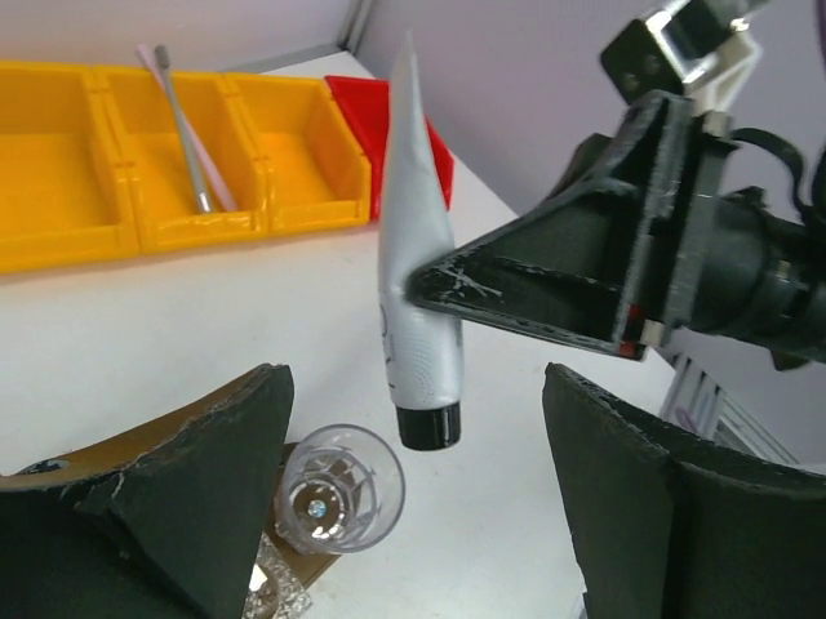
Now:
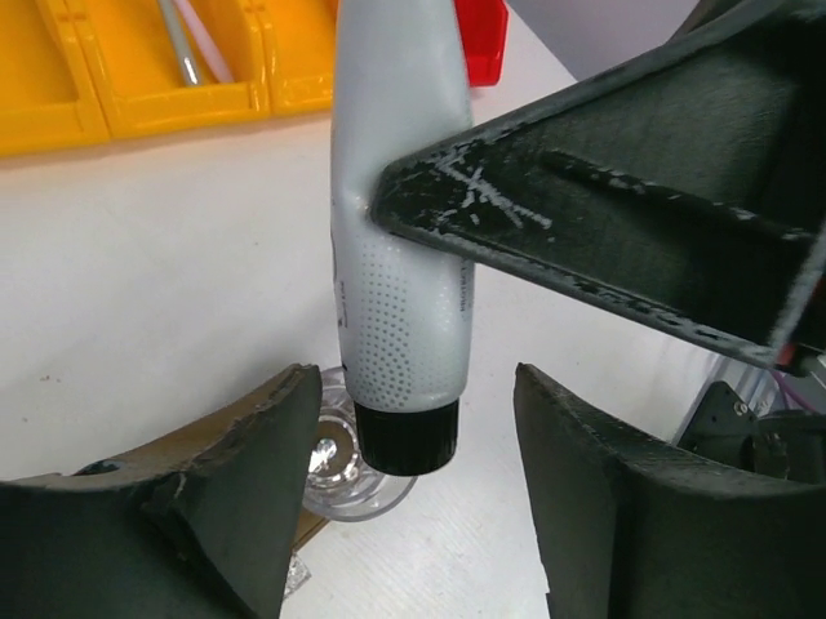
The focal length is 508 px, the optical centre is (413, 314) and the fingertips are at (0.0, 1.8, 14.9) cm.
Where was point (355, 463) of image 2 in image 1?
[341, 522]
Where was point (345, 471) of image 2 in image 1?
[332, 529]
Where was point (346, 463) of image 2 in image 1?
[333, 522]
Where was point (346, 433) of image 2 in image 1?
[333, 497]
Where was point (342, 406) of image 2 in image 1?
[330, 471]
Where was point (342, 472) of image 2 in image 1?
[330, 530]
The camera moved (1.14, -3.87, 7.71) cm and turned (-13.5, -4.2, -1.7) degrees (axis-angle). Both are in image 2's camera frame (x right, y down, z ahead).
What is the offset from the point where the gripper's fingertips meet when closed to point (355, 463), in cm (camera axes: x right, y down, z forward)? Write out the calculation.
Same point in image 1: (341, 522)
Lens distortion: small
Without the rotation = (341, 522) rotated by (13.5, 4.2, 1.7) degrees = (378, 390)
Disparity in y = 390 - 463 = -73 px
Pixels from centre = 390 - 314 = 76 px
Depth = (focal length * move down - pixels from centre * move ahead) / disparity = (508 * (-3.87) - 76 * 7.71) / (-73) = (-1965.96 - 585.96) / (-73) = -2551.92 / (-73) = 35.0 cm
Right of the camera = (x - centre x) * depth / focal length = (355 - 413) * 35.0 / 508 = -4.0 cm
Down from the camera = (y - centre y) * depth / focal length = (463 - 314) * 35.0 / 508 = 10.3 cm
From the fingertips = (right, down, depth) - fingertips = (-4.0, 10.3, 35.0) - (0.0, 1.8, 14.9) = (-4.0, 8.5, 20.1) cm
Is that point where the fingertips would close? no
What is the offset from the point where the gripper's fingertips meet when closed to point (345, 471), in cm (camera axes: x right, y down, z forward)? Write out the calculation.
Same point in image 1: (332, 529)
Lens distortion: small
Without the rotation = (332, 529) rotated by (13.5, 4.2, 1.7) degrees = (370, 395)
Disparity in y = 395 - 471 = -76 px
Pixels from centre = 395 - 314 = 81 px
Depth = (focal length * move down - pixels from centre * move ahead) / disparity = (508 * (-3.87) - 81 * 7.71) / (-76) = (-1965.96 - 624.51) / (-76) = -2590.47 / (-76) = 34.1 cm
Right of the camera = (x - centre x) * depth / focal length = (345 - 413) * 34.1 / 508 = -4.6 cm
Down from the camera = (y - centre y) * depth / focal length = (471 - 314) * 34.1 / 508 = 10.5 cm
From the fingertips = (right, down, depth) - fingertips = (-4.6, 10.5, 34.1) - (0.0, 1.8, 14.9) = (-4.6, 8.7, 19.2) cm
Is that point where the fingertips would close? no
